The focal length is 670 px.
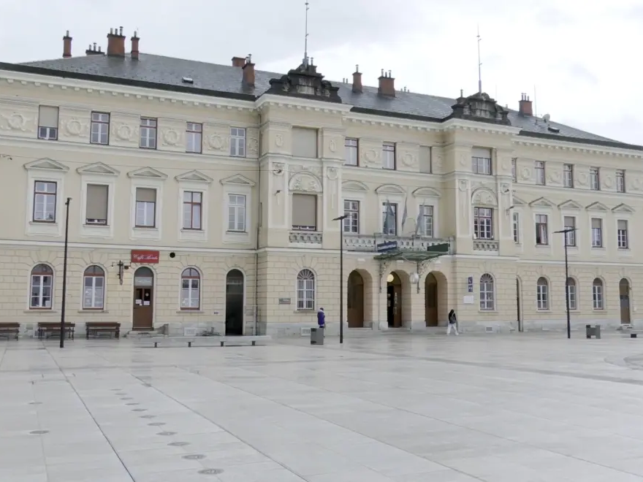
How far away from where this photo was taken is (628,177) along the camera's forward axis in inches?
1859

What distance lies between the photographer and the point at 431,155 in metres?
40.8

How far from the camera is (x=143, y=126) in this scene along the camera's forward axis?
34.3 meters

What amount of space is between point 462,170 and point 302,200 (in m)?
10.3

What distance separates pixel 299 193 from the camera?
36.0 meters

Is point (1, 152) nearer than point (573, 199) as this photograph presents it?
Yes

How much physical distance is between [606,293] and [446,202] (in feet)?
46.1

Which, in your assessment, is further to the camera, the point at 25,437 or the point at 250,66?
the point at 250,66

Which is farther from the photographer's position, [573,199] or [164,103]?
[573,199]

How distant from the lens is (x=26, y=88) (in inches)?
1251

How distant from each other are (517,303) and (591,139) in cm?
1295

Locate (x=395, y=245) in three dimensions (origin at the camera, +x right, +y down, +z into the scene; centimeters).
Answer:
(404, 22, 3642)

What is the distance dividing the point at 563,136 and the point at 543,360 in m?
28.1

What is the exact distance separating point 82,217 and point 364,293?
1596 cm

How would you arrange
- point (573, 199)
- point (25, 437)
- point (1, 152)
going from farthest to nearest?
1. point (573, 199)
2. point (1, 152)
3. point (25, 437)

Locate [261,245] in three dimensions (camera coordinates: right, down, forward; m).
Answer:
(-3.19, 0.25, 35.33)

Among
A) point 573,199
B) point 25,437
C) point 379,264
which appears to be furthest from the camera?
point 573,199

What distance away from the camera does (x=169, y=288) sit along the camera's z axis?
3400cm

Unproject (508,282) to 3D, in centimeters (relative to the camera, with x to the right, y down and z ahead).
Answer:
(1148, 257, 4099)

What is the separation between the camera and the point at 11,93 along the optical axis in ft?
103

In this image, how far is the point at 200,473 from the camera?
6647mm

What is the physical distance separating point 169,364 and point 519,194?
3099 cm

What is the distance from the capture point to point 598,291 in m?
45.6
